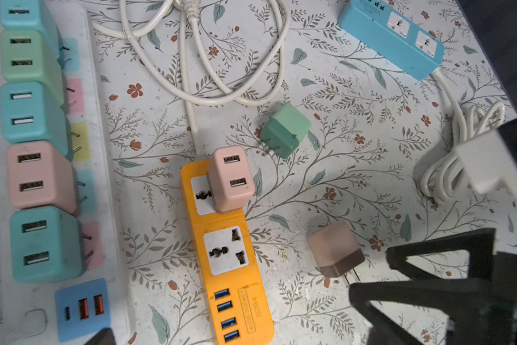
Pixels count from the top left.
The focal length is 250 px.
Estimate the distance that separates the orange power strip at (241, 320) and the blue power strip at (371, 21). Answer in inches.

roughly 16.0 inches

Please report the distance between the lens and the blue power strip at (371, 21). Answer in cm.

roughly 35.9 centimetres

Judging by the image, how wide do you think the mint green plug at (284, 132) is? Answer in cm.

roughly 5.1 centimetres

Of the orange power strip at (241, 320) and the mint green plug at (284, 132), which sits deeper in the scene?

the mint green plug

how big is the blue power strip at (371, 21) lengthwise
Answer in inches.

roughly 6.2 inches

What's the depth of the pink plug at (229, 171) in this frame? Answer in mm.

roughly 191 millimetres

